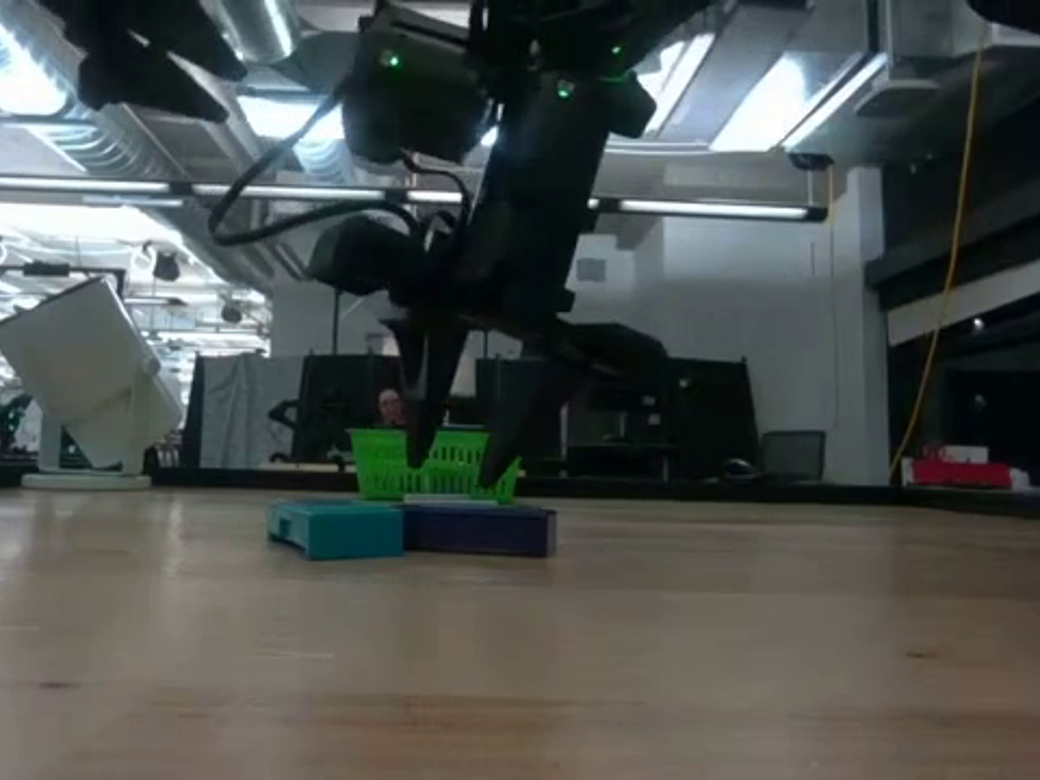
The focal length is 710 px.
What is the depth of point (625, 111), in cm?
35.9
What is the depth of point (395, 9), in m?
0.364
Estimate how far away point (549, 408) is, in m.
0.356
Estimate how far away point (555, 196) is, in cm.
34.0
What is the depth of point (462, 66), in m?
0.342
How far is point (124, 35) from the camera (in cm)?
47.5
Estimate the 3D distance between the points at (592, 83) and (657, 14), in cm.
5.8
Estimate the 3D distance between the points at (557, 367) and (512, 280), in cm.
4.8
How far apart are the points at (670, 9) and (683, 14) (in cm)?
2.4
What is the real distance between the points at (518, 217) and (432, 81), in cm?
7.9
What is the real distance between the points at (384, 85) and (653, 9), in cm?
13.9
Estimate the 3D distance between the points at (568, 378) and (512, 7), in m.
0.179
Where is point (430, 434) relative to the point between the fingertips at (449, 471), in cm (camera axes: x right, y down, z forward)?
-0.9, -2.0, -1.8
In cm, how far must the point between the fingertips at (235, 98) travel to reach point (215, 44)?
4.4
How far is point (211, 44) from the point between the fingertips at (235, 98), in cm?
4.5
